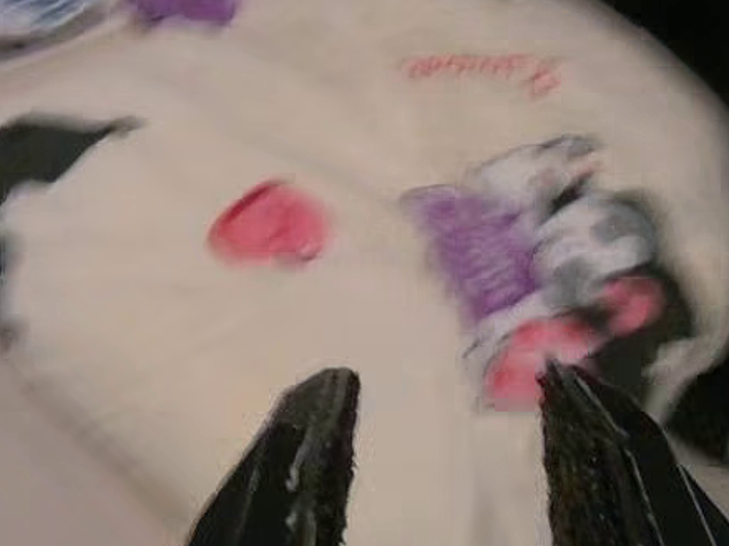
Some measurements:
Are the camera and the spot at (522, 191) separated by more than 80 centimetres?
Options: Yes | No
No
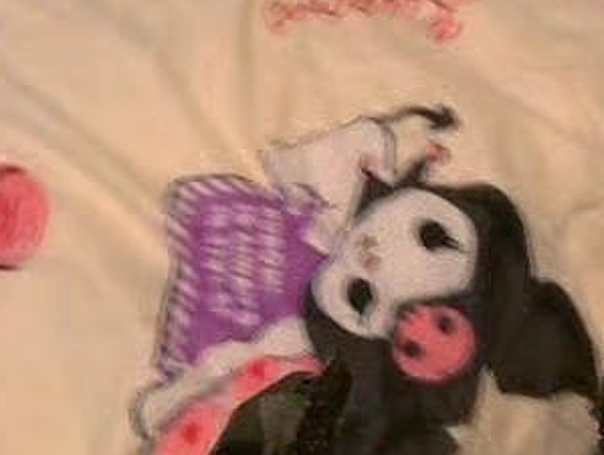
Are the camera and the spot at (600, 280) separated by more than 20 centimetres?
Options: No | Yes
Yes
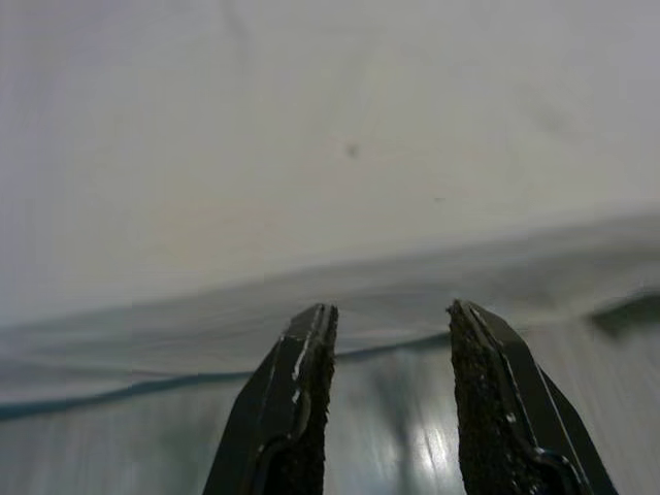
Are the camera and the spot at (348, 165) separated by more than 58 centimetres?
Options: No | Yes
No
